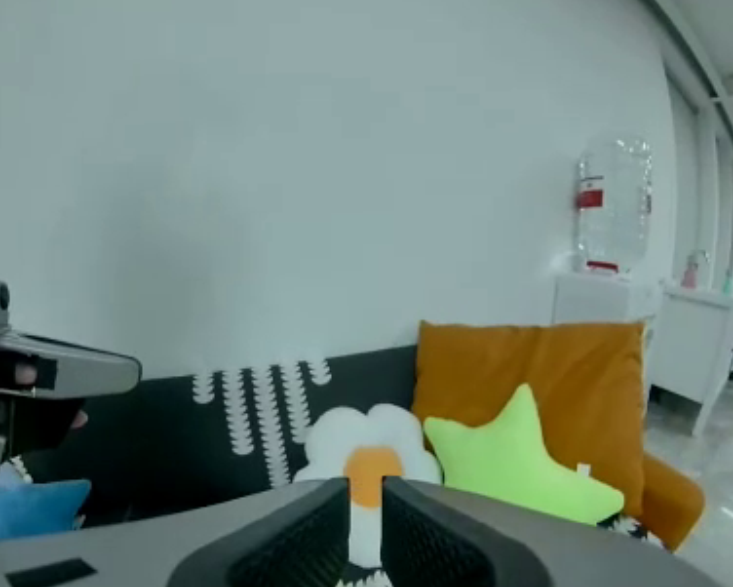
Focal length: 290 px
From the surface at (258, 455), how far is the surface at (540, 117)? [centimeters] about 125.8 cm
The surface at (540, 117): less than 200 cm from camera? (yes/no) yes
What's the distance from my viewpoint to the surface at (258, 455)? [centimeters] about 55.7 cm
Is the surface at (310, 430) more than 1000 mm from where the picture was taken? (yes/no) no
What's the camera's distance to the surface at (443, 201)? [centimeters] about 74.9 cm
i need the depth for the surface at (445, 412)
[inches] about 22.7 in
